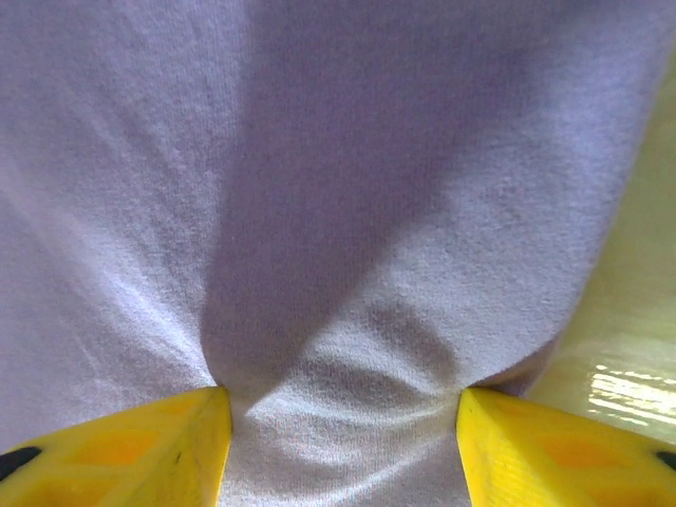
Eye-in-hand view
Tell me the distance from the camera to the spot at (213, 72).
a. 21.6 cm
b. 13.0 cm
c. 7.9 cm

c

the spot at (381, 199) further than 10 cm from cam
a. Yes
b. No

b

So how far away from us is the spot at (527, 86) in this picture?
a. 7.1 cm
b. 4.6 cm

a

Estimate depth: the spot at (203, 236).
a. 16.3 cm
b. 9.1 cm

b

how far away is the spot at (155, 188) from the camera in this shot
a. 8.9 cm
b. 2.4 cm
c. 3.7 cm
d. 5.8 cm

a

